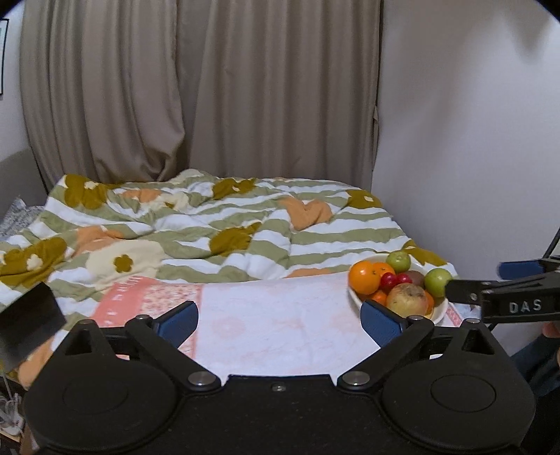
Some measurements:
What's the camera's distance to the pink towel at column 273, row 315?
About 0.418 m
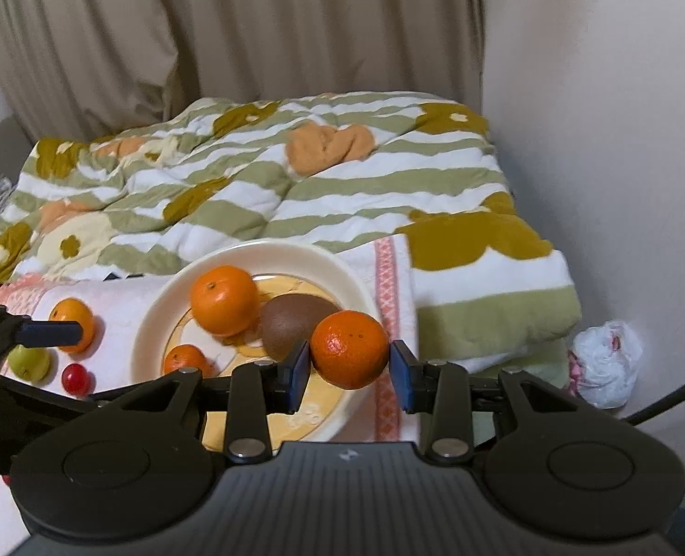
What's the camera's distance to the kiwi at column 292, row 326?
About 0.230 m
